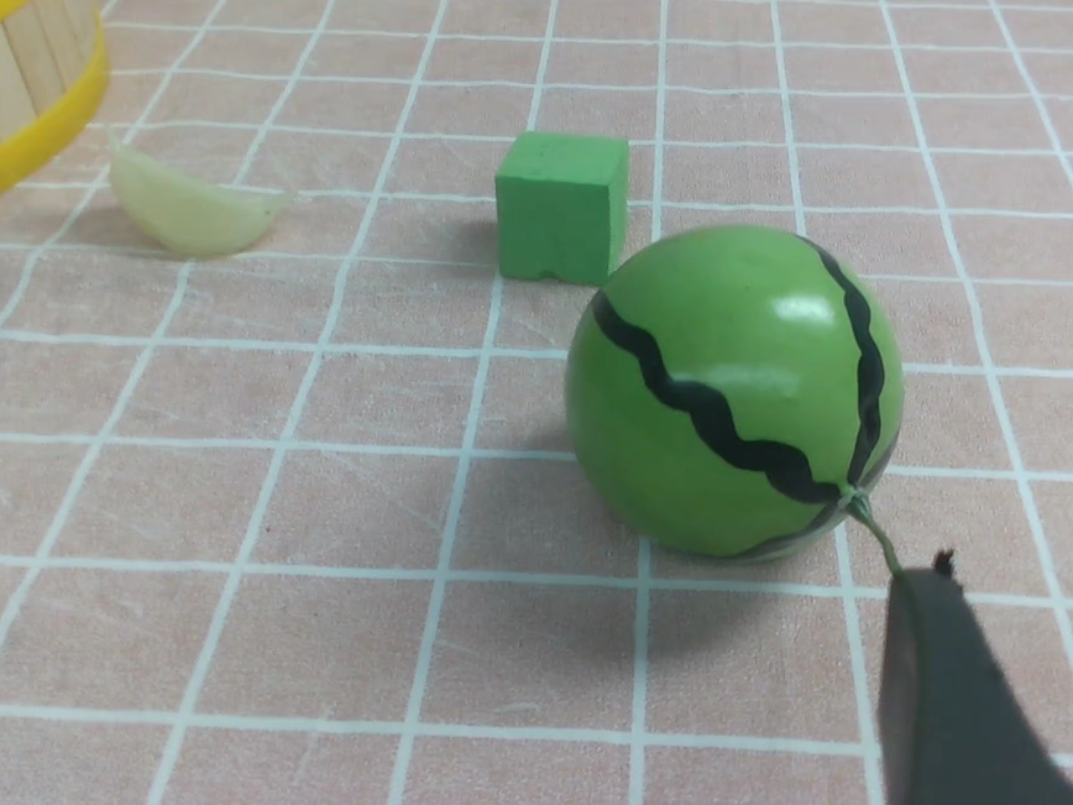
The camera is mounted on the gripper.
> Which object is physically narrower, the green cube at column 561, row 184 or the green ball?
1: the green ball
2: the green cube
2
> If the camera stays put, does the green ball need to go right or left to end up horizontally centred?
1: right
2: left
2
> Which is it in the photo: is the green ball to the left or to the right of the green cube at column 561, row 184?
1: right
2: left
1
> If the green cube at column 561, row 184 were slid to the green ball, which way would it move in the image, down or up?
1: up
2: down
2
